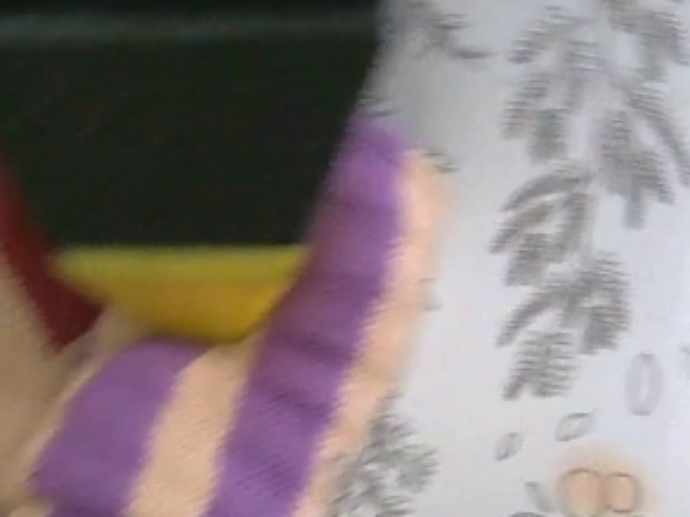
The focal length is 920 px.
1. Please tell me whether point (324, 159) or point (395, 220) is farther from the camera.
point (395, 220)
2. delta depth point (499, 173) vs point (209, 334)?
45 mm
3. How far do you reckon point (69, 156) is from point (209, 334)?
40 mm
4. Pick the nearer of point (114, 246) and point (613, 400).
point (114, 246)
